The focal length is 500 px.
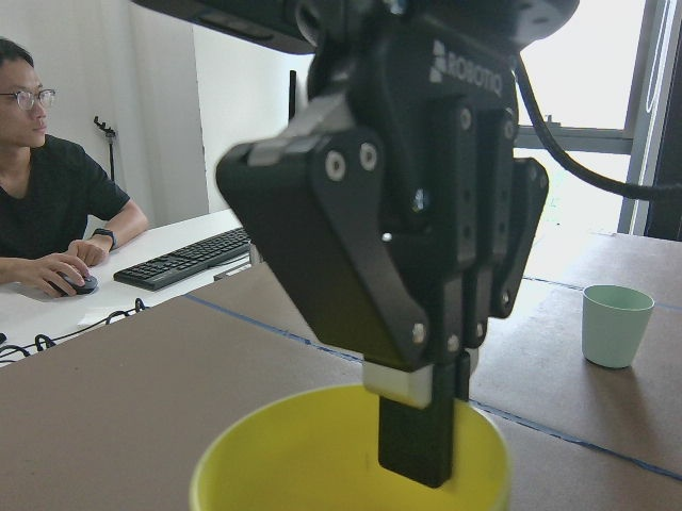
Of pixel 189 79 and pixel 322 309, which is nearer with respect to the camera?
pixel 322 309

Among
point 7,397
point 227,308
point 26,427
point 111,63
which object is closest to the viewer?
point 26,427

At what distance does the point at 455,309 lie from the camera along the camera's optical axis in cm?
14.6

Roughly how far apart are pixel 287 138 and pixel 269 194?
1.3cm

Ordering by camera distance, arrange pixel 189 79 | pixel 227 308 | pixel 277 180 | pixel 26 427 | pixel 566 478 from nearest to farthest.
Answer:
pixel 277 180 < pixel 566 478 < pixel 26 427 < pixel 227 308 < pixel 189 79

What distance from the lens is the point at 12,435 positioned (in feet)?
1.59

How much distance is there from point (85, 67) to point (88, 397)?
7.741 feet

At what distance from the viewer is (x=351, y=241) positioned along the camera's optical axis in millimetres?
109

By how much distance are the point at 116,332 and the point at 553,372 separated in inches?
22.62

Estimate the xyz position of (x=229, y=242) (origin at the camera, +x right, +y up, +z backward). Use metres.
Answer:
(-0.299, 0.043, -1.326)

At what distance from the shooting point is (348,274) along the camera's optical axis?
114mm

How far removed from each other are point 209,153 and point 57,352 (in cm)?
176.7

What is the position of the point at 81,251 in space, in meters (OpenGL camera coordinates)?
(-0.624, 0.016, -1.189)

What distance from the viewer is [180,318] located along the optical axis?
2.392 feet

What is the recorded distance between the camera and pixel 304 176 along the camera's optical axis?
0.10 meters

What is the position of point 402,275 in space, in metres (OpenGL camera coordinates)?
(0.018, -0.005, -0.143)

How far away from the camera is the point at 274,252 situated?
0.12m

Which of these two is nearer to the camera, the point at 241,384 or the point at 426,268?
the point at 426,268

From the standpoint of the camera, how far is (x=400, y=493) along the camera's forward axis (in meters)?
0.14

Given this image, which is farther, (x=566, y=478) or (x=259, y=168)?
(x=566, y=478)

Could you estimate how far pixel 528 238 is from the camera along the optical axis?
17.2cm

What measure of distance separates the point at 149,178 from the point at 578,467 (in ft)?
7.87

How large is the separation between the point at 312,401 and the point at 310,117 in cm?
8.7
